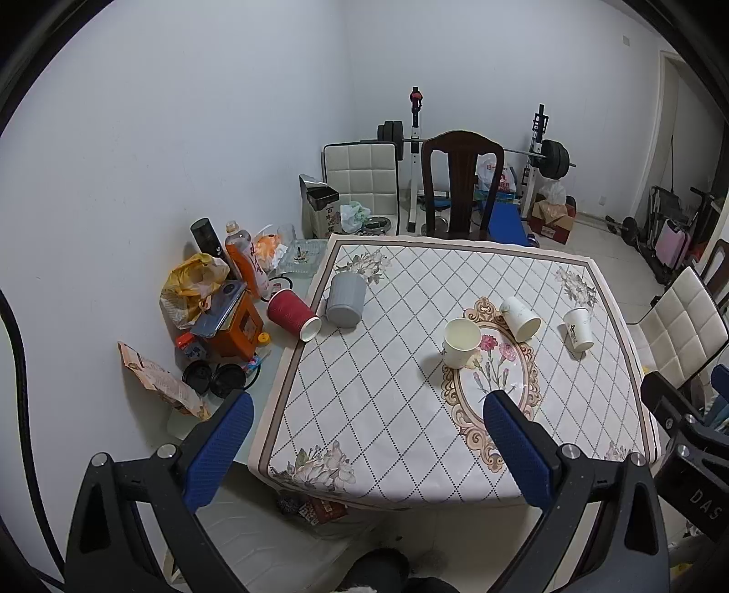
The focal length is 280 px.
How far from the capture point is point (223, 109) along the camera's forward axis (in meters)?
0.593

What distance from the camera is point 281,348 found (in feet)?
2.092

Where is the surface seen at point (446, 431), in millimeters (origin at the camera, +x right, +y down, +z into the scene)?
(150, 232, 472)

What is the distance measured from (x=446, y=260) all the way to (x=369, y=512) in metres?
0.753

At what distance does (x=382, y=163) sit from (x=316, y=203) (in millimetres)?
484

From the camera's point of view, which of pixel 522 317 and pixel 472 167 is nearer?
pixel 522 317

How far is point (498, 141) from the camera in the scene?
1.918 metres

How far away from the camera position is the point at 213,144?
1.981ft

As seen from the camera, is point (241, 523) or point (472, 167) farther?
point (472, 167)

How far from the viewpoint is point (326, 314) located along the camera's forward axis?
0.626 meters

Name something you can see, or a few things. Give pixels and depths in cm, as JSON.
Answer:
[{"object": "grey cup", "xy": [346, 299], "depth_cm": 61.4}, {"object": "red cup", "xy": [293, 314], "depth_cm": 60.9}, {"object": "white paper cup", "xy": [461, 342], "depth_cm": 50.3}, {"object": "dark wooden chair", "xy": [460, 182], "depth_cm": 126.7}, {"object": "floral tablecloth", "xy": [387, 410], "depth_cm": 51.4}]

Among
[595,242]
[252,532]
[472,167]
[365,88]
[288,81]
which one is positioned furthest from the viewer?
[595,242]

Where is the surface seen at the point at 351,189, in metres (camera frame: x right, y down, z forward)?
(-0.085, -0.678, 1.514)

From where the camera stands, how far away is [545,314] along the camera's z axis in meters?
0.623

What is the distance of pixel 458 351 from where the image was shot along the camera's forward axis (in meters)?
0.496

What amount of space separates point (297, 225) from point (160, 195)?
31.92 inches

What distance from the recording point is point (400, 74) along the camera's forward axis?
1636 millimetres

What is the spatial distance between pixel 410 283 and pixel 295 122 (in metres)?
0.948
